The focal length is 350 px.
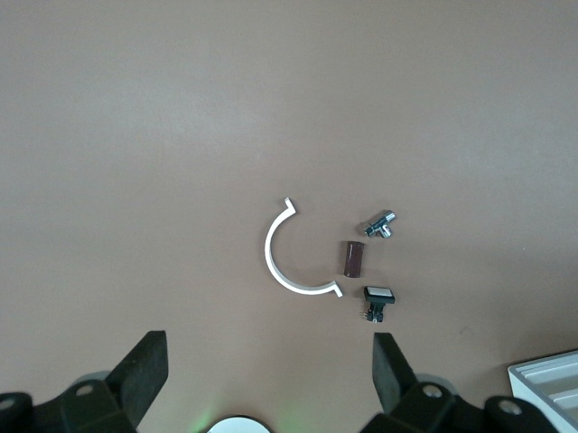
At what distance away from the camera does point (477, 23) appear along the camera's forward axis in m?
0.573

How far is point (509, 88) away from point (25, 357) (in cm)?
102.8

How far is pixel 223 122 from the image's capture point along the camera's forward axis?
0.609 metres

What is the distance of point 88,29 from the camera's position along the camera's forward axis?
59.1cm

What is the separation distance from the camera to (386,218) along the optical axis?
60.9cm

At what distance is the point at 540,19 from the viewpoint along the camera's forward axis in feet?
1.871

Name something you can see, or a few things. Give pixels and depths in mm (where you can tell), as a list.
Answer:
- white half-ring clip (272, 262)
- metal fitting (381, 224): 610 mm
- small brown block (353, 258): 617 mm

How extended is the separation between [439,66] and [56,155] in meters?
0.688

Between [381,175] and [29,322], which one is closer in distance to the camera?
[381,175]

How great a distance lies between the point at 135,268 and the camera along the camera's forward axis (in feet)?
2.143

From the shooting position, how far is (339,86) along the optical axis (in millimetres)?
595

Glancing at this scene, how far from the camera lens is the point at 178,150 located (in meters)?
0.618

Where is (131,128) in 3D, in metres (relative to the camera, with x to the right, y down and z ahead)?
(-0.283, -0.162, 0.614)

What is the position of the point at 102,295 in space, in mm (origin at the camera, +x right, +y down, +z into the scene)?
(-361, 143, 663)

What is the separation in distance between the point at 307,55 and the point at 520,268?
0.539m

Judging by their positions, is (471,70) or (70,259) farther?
(70,259)

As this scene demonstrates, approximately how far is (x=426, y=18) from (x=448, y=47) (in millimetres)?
59

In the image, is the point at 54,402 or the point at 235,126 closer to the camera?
the point at 54,402
